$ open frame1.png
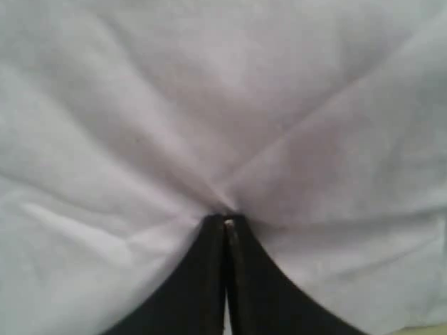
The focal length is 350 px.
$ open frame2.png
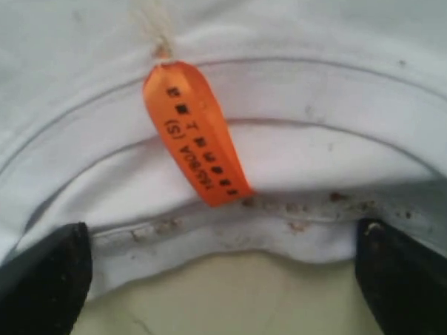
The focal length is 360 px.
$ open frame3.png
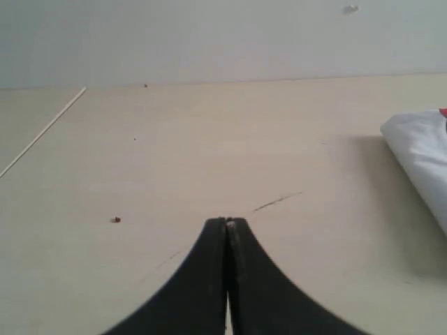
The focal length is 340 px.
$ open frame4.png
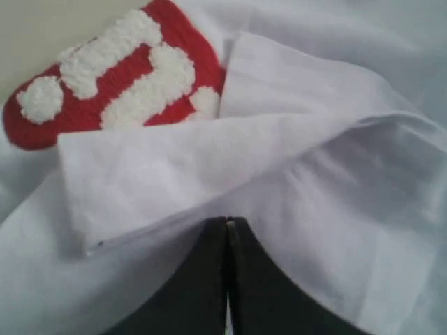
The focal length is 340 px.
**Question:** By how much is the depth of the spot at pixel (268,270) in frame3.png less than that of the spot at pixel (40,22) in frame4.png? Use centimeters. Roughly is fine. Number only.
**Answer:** 10

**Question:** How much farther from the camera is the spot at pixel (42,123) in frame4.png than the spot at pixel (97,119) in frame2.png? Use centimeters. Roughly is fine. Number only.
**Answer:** 3

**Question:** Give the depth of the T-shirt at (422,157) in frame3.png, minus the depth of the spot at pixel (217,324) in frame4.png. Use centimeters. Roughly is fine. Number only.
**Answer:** 31

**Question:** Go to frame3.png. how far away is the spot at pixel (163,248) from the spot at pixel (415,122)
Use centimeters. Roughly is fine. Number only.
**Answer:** 33

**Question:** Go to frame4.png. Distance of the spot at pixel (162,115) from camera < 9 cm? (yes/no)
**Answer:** no

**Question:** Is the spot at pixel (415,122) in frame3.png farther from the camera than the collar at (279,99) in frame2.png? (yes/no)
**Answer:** yes

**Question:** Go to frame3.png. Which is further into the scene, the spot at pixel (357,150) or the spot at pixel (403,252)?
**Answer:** spot at pixel (357,150)

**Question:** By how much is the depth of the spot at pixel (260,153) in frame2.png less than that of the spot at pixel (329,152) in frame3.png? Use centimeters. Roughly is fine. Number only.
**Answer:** 36

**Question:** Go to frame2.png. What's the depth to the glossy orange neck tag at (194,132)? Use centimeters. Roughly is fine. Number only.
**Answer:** 10

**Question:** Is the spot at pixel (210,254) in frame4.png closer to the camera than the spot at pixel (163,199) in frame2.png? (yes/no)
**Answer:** yes

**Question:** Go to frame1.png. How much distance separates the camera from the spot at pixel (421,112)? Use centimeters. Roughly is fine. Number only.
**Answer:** 11

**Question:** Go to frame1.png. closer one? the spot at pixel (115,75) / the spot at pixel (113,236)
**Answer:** spot at pixel (115,75)

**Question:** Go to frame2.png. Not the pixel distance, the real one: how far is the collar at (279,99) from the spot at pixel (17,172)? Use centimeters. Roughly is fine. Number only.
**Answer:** 8

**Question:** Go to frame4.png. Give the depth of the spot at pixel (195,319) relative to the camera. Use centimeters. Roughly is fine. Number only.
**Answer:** 6

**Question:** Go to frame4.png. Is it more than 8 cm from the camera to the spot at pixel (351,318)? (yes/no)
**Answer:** yes

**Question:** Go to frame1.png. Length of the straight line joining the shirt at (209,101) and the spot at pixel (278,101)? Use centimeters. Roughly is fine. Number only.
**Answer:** 2

